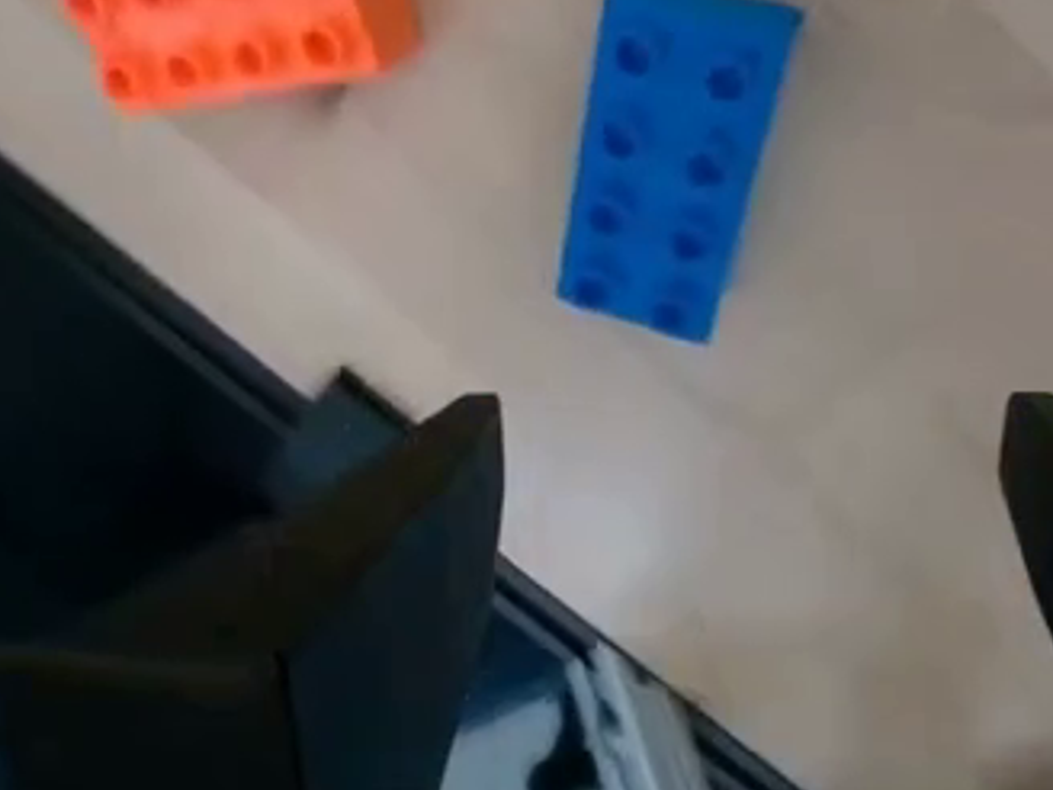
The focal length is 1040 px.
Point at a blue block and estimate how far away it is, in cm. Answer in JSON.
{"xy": [695, 40], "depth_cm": 17.2}
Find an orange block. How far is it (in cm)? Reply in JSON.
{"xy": [245, 8], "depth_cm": 19.6}
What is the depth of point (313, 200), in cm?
24.2
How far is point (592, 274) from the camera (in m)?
0.20
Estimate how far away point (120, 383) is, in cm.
29.2
